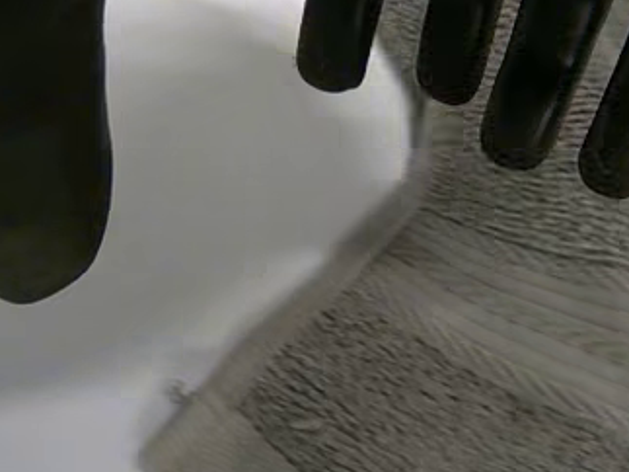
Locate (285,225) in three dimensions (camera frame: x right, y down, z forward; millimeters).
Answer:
(-7, -3, 186)

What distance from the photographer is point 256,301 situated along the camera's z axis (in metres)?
0.17

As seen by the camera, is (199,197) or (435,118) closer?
(199,197)

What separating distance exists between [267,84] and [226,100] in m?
0.01

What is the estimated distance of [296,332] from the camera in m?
0.17

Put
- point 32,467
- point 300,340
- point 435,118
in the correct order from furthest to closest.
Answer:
point 435,118
point 300,340
point 32,467

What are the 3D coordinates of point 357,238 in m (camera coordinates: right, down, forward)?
(0.011, 0.001, 0.195)

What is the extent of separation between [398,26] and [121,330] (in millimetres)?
126

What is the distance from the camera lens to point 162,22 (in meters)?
0.19

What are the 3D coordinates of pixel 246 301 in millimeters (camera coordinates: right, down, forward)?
(-15, 15, 173)

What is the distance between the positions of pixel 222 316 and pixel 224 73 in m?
0.06

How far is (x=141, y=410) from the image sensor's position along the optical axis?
15.3 cm

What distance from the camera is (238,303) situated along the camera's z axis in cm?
17.2

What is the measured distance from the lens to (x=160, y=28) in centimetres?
18.8

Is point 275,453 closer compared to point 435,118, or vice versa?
point 275,453

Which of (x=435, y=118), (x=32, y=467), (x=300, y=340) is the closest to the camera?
(x=32, y=467)

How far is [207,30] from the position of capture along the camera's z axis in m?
0.20

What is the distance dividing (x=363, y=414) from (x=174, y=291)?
0.167 ft

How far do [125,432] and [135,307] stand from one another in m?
0.03

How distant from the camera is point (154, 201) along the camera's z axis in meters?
0.17

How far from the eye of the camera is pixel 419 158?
0.702ft

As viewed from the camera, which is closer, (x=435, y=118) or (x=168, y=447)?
(x=168, y=447)

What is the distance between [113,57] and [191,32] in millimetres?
23
